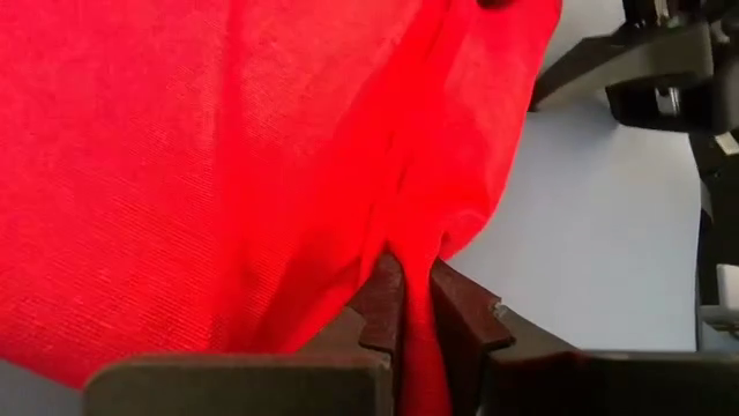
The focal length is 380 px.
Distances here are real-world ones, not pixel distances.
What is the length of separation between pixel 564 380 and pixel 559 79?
16.7 centimetres

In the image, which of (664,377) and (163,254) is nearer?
(664,377)

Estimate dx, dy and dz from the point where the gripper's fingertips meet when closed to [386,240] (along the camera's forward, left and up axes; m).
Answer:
(-0.003, 0.006, 0.011)

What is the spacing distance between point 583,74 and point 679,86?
5.4 centimetres

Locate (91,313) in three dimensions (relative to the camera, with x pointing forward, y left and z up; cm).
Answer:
(8.7, 6.6, -2.4)

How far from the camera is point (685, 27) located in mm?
163

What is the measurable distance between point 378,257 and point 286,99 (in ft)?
0.195

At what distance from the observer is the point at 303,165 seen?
4.63 inches

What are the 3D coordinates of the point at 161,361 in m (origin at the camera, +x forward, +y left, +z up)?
(0.035, 0.020, -0.014)

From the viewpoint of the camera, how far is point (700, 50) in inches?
6.54

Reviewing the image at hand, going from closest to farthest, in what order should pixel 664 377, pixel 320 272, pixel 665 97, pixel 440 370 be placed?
pixel 664 377, pixel 440 370, pixel 320 272, pixel 665 97

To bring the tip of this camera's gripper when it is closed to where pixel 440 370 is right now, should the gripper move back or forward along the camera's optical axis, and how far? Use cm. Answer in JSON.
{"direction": "back", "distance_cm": 2.9}

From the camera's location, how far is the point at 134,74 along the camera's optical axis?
103 mm

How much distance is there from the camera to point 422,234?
0.102 metres

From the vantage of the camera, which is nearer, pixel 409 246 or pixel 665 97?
pixel 409 246

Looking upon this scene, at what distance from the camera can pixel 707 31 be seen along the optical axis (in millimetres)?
163

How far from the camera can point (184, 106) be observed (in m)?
0.106

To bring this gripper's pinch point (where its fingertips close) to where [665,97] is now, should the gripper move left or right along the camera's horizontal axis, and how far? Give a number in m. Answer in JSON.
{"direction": "right", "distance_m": 0.142}

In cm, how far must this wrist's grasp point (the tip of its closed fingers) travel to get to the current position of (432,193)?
2.6

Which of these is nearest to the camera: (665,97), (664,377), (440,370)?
(664,377)

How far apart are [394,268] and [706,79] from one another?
0.189 m

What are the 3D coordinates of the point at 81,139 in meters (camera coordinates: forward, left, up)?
(0.095, 0.075, 0.019)

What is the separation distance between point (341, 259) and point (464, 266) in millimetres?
51

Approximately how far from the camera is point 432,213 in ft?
0.351

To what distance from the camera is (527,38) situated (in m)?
0.152

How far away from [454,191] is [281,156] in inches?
2.13
